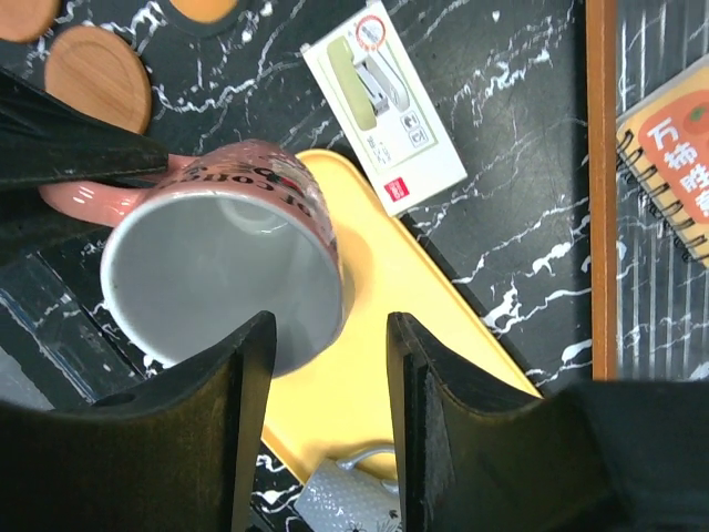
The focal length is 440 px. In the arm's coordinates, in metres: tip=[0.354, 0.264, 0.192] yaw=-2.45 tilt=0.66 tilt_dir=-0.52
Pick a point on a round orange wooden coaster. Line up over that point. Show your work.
Round orange wooden coaster: pixel (94, 72)
Going straight down, the gripper lands at: (331, 319)
Offset right in the image ≈ -0.232 m
Offset up in the image ≈ 0.110 m
Image right, in the arm's axes = (cos(yaw), sin(yaw)) = (cos(-2.45), sin(-2.45)) = (-0.770, -0.638)
Image up, in the arm's axes = (-sin(yaw), cos(yaw)) = (0.638, -0.770)
Move = offset right * image right + offset up * image up = -0.232 * (-0.770, -0.638) + 0.110 * (0.638, -0.770) = (0.249, 0.063) m
Goal = tip + move = (0.354, 0.264) + (0.249, 0.063) = (0.603, 0.327) m
Length of the move = sqrt(0.249^2 + 0.063^2) = 0.257 m
Already lined up (within 0.02 m)? 0.257 >= 0.02, so no
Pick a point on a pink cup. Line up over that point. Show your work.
Pink cup: pixel (227, 241)
Going straight down, the gripper lands at: (331, 319)
Offset right in the image ≈ -0.049 m
Offset up in the image ≈ 0.021 m
Image right, in the arm's axes = (cos(yaw), sin(yaw)) = (cos(-2.45), sin(-2.45)) = (-0.770, -0.638)
Image up, in the arm's axes = (-sin(yaw), cos(yaw)) = (0.638, -0.770)
Move = offset right * image right + offset up * image up = -0.049 * (-0.770, -0.638) + 0.021 * (0.638, -0.770) = (0.051, 0.015) m
Goal = tip + move = (0.354, 0.264) + (0.051, 0.015) = (0.405, 0.279) m
Length of the move = sqrt(0.051^2 + 0.015^2) = 0.053 m
Already lined up (within 0.02 m)? 0.053 >= 0.02, so no
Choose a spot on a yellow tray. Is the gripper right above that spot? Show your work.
Yellow tray: pixel (328, 409)
Going straight down, the gripper lands at: (331, 319)
Offset right in the image ≈ -0.058 m
Offset up in the image ≈ -0.157 m
Image right, in the arm's axes = (cos(yaw), sin(yaw)) = (cos(-2.45), sin(-2.45)) = (-0.770, -0.638)
Image up, in the arm's axes = (-sin(yaw), cos(yaw)) = (0.638, -0.770)
Move = offset right * image right + offset up * image up = -0.058 * (-0.770, -0.638) + (-0.157) * (0.638, -0.770) = (-0.056, 0.158) m
Goal = tip + move = (0.354, 0.264) + (-0.056, 0.158) = (0.298, 0.422) m
Length of the move = sqrt((-0.056)^2 + 0.158^2) = 0.168 m
Lined up (within 0.02 m)? 0.168 >= 0.02, so no
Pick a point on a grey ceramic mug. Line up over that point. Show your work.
Grey ceramic mug: pixel (343, 499)
Going straight down, the gripper lands at: (331, 319)
Offset right in the image ≈ -0.033 m (measured parallel to the ground, though from here the point appears right of the landing spot)
Offset up in the image ≈ -0.208 m
Image right, in the arm's axes = (cos(yaw), sin(yaw)) = (cos(-2.45), sin(-2.45)) = (-0.770, -0.638)
Image up, in the arm's axes = (-sin(yaw), cos(yaw)) = (0.638, -0.770)
Move = offset right * image right + offset up * image up = -0.033 * (-0.770, -0.638) + (-0.208) * (0.638, -0.770) = (-0.107, 0.181) m
Goal = tip + move = (0.354, 0.264) + (-0.107, 0.181) = (0.247, 0.445) m
Length of the move = sqrt((-0.107)^2 + 0.181^2) = 0.210 m
Already lined up (within 0.02 m)? 0.210 >= 0.02, so no
